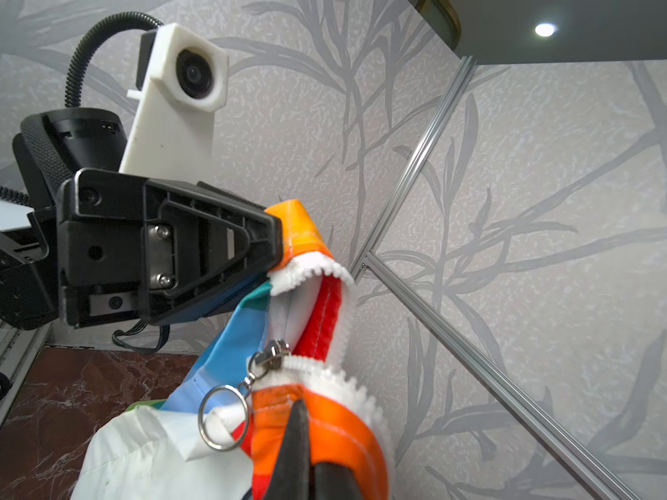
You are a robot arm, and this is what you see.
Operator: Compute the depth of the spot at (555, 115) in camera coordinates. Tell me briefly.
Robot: 60.6 centimeters from the camera.
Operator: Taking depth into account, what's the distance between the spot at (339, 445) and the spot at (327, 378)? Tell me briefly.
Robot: It's about 2.0 centimeters.
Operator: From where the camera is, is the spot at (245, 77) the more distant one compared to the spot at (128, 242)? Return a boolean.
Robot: True
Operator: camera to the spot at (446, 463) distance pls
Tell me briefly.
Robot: The depth is 61.4 centimeters.
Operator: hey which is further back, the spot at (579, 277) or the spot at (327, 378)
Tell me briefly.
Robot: The spot at (579, 277) lies farther out.
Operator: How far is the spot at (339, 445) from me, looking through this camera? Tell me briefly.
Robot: 7.0 centimeters.
